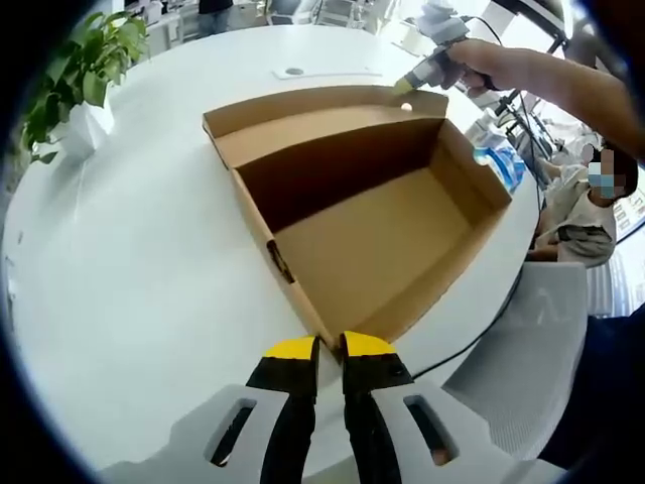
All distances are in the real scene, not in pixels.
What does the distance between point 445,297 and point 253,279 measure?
0.739 feet

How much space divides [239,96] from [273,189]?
0.860 ft

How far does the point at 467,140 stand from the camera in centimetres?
22.7

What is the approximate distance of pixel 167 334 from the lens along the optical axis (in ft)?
0.494

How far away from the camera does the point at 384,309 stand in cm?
19.9

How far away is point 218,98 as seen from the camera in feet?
0.919

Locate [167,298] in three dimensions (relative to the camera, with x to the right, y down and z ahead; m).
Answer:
(-0.166, 0.060, 0.164)

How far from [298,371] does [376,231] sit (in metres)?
0.190

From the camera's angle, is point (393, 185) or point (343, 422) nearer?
point (343, 422)

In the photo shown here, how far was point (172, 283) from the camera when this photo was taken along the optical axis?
171 mm

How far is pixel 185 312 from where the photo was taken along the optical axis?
0.541 ft

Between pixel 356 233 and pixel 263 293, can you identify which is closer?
pixel 263 293

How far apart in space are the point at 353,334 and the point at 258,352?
11.9 cm

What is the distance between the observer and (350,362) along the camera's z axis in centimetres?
7.6

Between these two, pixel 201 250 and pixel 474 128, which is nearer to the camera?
pixel 201 250

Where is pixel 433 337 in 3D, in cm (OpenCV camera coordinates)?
(12.1, 11.3, 21.0)

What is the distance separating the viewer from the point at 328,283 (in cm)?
20.6

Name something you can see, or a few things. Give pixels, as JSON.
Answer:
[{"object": "white round table", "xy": [130, 292]}]
